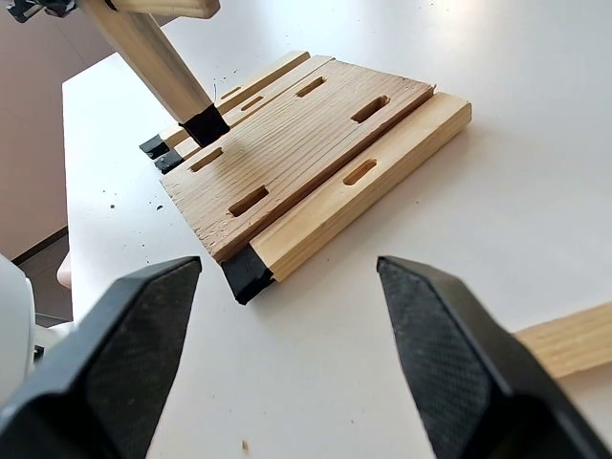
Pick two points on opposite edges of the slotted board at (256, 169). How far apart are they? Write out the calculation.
Physical size ≈ 21.8 cm
Edges: (189, 223), (379, 71)
Size in pixels = √((379 - 189)² + (223 - 71)²) = 243 px
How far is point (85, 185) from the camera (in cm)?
35.8
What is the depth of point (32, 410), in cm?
4.6
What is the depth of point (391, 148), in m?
0.21
